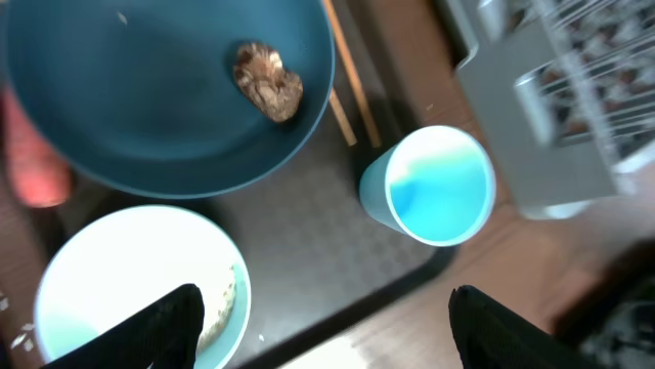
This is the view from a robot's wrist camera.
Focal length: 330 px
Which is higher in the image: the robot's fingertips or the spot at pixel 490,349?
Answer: the robot's fingertips
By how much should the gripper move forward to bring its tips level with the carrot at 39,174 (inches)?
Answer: around 4.6 inches
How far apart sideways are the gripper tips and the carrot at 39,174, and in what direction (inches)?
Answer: left by 7.2 inches
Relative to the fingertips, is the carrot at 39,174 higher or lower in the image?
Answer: higher
